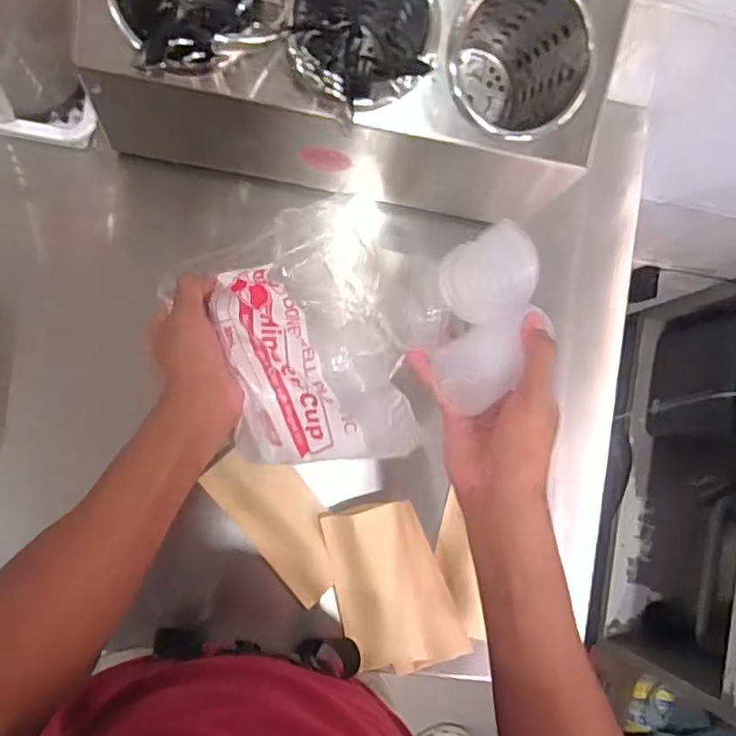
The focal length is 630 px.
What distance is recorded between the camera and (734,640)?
99.5 centimetres

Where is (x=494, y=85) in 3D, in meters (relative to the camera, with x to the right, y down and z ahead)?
(0.115, -0.255, 0.632)

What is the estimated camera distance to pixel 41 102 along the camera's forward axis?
56.3cm

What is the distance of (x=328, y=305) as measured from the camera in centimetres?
44.0

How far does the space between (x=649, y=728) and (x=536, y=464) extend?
1.108m

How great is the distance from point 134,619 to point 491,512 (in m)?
0.378

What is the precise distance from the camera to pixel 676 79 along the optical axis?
67.3 cm

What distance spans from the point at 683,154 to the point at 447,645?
0.593m

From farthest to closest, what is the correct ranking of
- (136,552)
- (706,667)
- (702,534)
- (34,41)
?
(702,534), (706,667), (34,41), (136,552)

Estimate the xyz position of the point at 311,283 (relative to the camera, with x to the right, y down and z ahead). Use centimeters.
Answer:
(-4.1, -5.5, 44.2)

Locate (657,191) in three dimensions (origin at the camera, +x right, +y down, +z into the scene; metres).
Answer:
(0.345, -0.204, 0.814)

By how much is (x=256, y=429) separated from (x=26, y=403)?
0.230m

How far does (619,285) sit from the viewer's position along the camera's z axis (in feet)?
2.064

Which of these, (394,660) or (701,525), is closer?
(394,660)

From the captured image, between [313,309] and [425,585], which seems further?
[425,585]

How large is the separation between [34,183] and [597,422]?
0.607m

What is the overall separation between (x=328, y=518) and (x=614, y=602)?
99.3 centimetres

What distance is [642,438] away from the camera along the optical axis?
1.366 metres

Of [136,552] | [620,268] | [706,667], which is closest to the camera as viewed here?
[136,552]

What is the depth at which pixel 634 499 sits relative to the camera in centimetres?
135.5

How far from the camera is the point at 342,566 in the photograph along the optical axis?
0.559 metres

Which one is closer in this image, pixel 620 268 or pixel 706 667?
pixel 620 268

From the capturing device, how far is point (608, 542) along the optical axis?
1.321 meters
